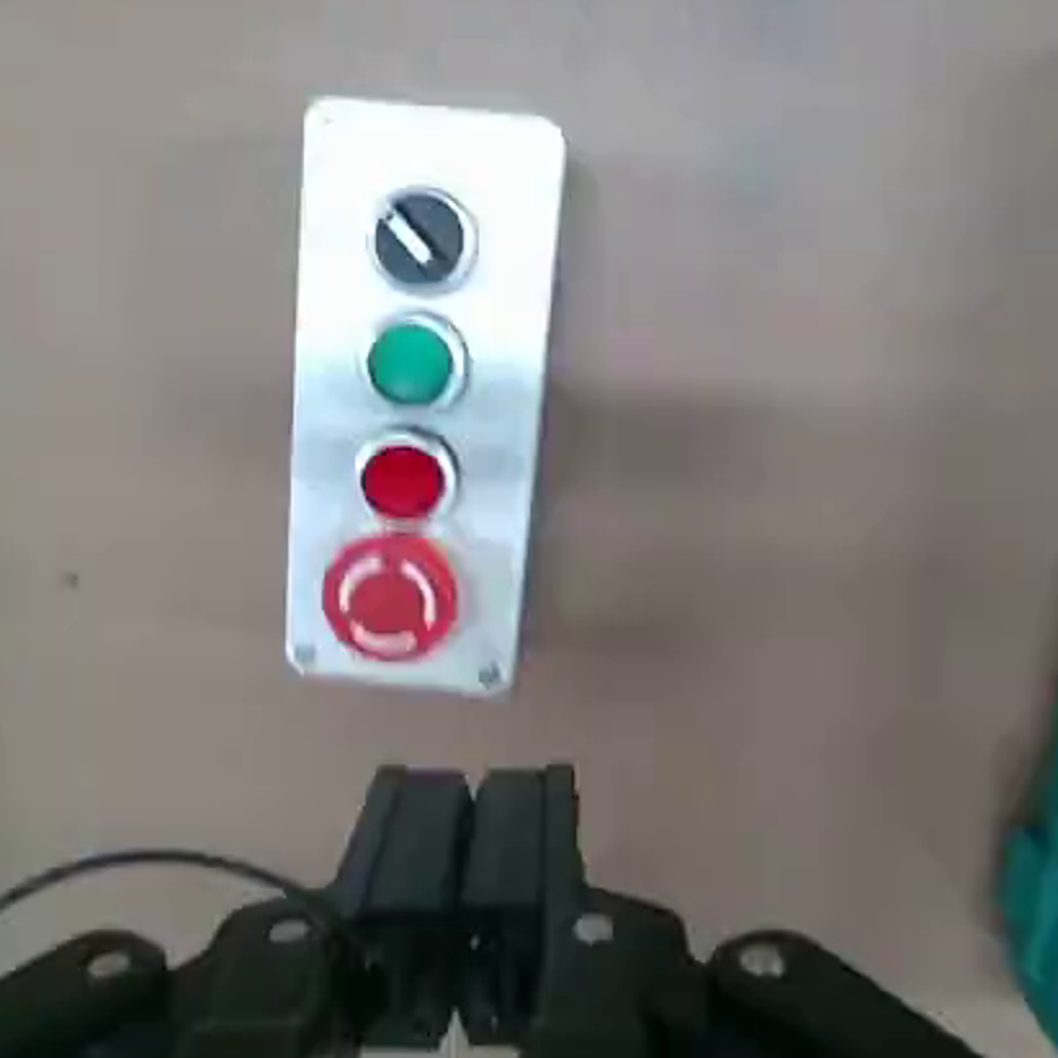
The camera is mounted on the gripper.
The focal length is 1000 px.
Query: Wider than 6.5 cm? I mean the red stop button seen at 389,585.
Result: No.
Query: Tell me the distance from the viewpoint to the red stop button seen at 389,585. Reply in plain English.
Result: The camera's distance to the red stop button seen at 389,585 comes out to 28.4 cm.
